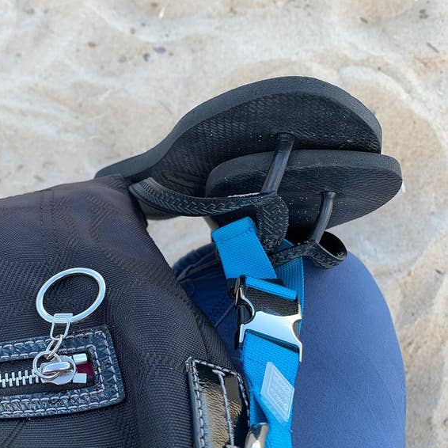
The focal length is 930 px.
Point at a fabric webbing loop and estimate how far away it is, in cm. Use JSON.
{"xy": [264, 341], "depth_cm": 53.0}
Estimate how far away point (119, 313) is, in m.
0.514
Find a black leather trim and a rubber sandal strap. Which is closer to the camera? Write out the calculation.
Black leather trim: pixel (218, 439), depth ≈ 47.0 cm
Rubber sandal strap: pixel (218, 207), depth ≈ 56.6 cm
Comparison: 47.0 < 56.6
Closer: black leather trim
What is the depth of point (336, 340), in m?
0.624
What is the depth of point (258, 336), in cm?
53.1
